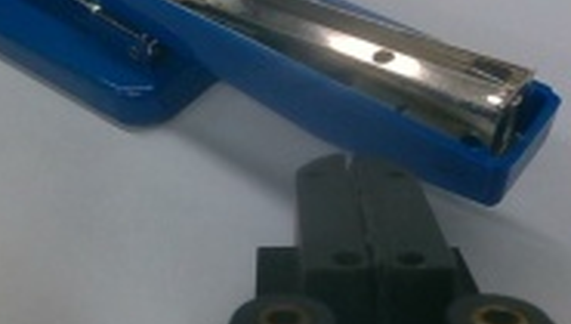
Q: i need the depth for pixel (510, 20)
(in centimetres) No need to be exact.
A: around 19 cm
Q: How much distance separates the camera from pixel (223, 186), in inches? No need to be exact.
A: around 6 in
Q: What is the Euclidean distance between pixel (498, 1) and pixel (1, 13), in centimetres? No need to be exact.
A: around 14 cm
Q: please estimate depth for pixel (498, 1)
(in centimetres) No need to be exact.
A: around 20 cm
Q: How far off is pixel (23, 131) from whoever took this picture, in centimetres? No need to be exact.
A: around 17 cm
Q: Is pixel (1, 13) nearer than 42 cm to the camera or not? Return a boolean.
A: true
